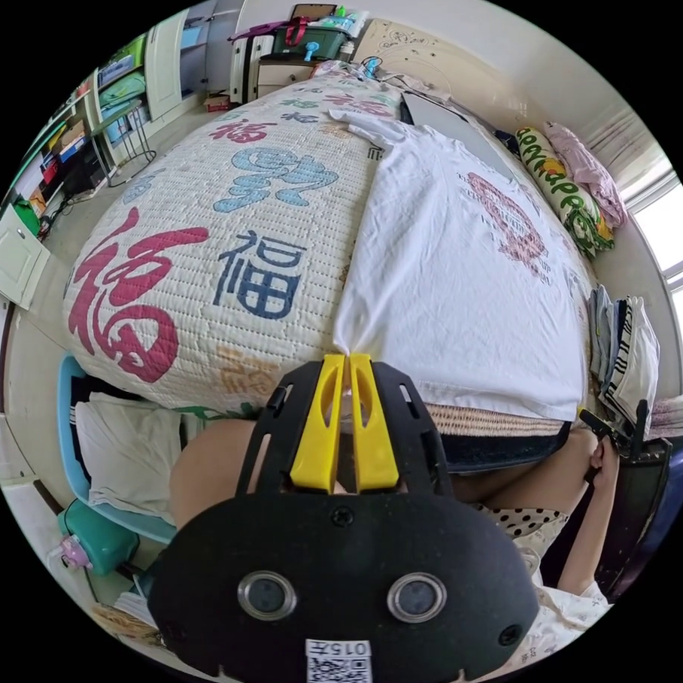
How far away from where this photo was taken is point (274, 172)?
0.246 meters

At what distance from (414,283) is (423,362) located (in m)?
0.089

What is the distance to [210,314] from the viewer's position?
172 mm

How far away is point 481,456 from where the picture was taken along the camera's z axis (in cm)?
21.2

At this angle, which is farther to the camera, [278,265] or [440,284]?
[440,284]

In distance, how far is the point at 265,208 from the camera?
0.222m

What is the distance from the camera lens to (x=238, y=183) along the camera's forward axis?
0.733 feet

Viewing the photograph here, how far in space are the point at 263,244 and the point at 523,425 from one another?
433 millimetres

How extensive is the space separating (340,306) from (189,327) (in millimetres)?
143

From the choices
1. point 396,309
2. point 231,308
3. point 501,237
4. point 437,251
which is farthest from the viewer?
point 501,237

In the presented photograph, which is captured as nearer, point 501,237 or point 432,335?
point 432,335

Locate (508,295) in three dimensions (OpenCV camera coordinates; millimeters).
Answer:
(264, -75, 268)

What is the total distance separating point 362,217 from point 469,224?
7.84 inches

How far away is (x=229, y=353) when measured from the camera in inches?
6.89

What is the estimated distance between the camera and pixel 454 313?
230mm

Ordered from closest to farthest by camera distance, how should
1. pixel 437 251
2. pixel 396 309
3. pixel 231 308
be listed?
pixel 231 308 → pixel 396 309 → pixel 437 251

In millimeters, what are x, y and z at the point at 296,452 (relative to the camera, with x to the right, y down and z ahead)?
(-16, 39, 67)

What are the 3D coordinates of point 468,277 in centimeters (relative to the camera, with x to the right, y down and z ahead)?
(17.3, -8.9, 25.2)

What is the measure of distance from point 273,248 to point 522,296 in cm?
38.9

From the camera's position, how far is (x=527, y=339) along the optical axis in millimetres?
257

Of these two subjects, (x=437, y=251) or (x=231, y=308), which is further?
(x=437, y=251)

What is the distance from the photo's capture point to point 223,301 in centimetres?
17.6

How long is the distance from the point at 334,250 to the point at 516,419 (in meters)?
0.342
